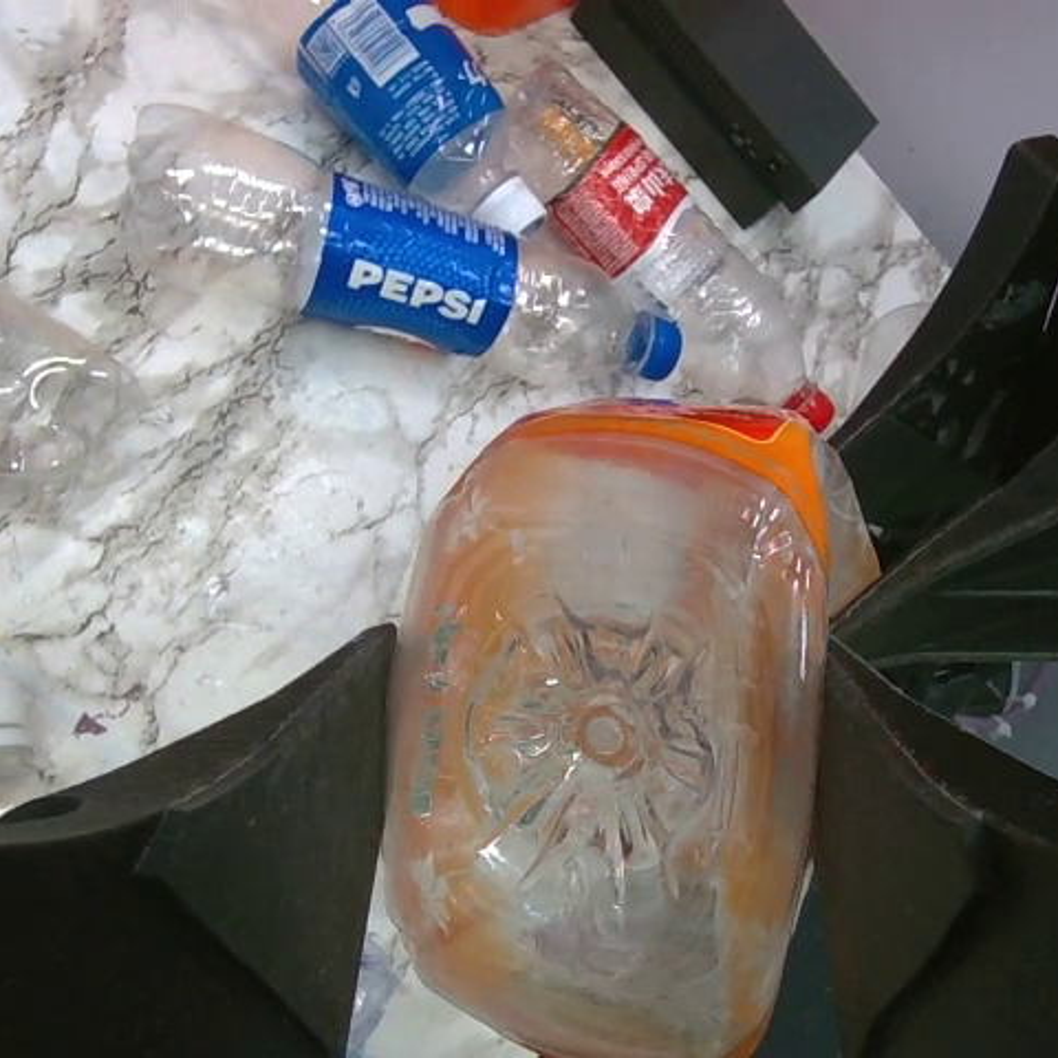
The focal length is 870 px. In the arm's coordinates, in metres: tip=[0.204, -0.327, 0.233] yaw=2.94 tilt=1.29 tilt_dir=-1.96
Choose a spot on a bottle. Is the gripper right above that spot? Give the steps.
Bottle: pixel (635, 567)
Where the gripper would land: (600, 649)
Offset right in the picture: about -0.006 m, ignoring height (the point only appears right of the landing spot because of the viewpoint)
Offset up in the picture: about 0.008 m
Picture right, in the arm's axes = (cos(yaw), sin(yaw)) = (cos(2.94), sin(2.94)) = (-0.980, 0.200)
Picture up, in the arm's axes = (-sin(yaw), cos(yaw)) = (-0.200, -0.980)
Move = offset right * picture right + offset up * picture up = -0.006 * (-0.980, 0.200) + 0.008 * (-0.200, -0.980) = (0.004, -0.009) m
Target = tip + move = (0.204, -0.327) + (0.004, -0.009) = (0.208, -0.336) m
Distance to move = sqrt(0.004^2 + (-0.009)^2) = 0.010 m
Lined up (within 0.02 m)? 0.010 < 0.02, so yes
